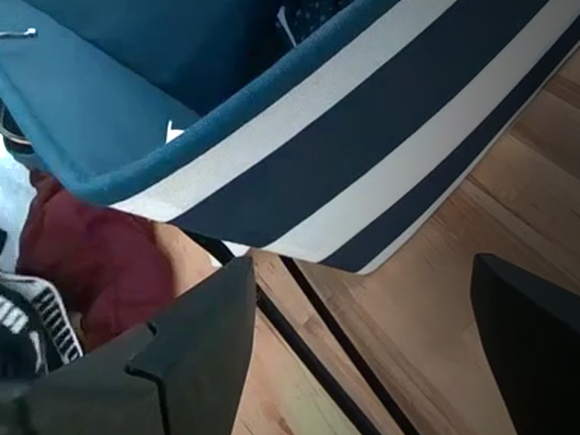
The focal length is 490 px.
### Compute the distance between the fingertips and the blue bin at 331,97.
The gap is 69 millimetres.

